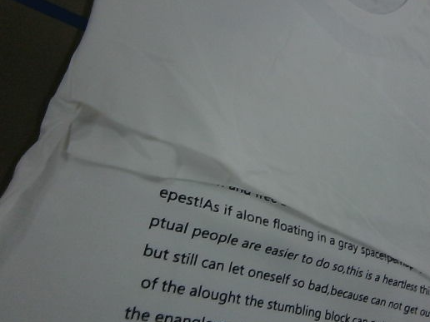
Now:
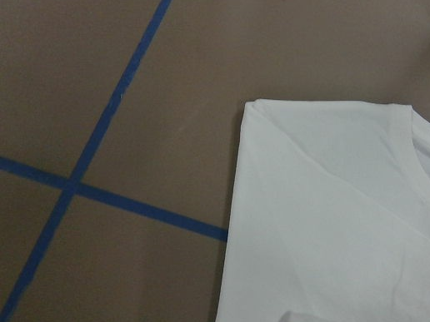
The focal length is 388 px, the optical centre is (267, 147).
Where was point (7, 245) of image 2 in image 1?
out of view
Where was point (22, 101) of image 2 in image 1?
out of view
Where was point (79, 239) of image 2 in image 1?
out of view
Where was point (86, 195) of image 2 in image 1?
out of view
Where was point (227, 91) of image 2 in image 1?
out of view
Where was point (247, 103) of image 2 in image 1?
out of view
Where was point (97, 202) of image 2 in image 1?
out of view
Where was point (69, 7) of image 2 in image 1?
out of view
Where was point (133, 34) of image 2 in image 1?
out of view
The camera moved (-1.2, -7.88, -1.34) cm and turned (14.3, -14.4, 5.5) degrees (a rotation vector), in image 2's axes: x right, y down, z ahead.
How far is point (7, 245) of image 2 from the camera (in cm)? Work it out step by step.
Same point in image 1: out of view, so can't triangulate
Estimated depth ≈ 29.3 cm
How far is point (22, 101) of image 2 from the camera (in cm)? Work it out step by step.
Same point in image 1: out of view, so can't triangulate
Estimated depth ≈ 33.9 cm
